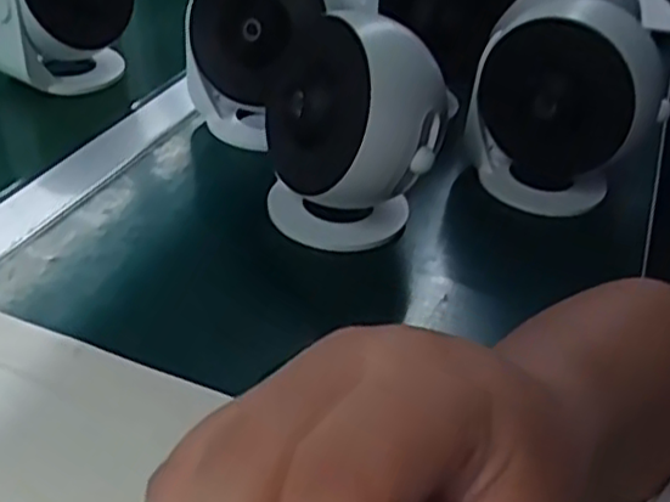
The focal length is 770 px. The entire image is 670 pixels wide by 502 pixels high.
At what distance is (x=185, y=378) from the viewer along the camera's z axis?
0.386 m

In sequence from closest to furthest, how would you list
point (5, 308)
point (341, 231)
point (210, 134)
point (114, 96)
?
point (5, 308), point (341, 231), point (210, 134), point (114, 96)

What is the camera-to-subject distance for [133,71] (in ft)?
4.854

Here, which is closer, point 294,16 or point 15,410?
point 15,410

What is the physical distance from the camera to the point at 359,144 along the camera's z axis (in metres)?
0.426

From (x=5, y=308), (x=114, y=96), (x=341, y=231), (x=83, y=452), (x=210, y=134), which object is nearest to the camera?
(x=83, y=452)

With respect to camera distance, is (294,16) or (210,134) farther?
(210,134)

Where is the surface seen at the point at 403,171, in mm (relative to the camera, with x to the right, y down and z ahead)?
(39, -46, 449)

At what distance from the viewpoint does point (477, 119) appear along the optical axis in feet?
1.848

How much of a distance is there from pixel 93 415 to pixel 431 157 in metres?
0.230

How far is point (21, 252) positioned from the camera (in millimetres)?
458

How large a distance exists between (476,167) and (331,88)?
0.182 m

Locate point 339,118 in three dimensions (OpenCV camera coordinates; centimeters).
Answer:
(0.3, -7.4, 43.3)

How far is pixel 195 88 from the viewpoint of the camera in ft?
1.959

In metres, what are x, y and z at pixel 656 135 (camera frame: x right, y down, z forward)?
(0.215, -0.078, 0.522)

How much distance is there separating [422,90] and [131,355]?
0.689ft

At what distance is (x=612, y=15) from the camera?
532 mm

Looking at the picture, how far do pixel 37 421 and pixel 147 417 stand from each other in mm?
50

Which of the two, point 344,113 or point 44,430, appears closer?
point 44,430

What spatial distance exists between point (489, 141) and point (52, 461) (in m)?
0.373

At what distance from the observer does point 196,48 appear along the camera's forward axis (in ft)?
1.862

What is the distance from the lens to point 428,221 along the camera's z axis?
20.69 inches

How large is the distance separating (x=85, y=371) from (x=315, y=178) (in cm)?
16.8
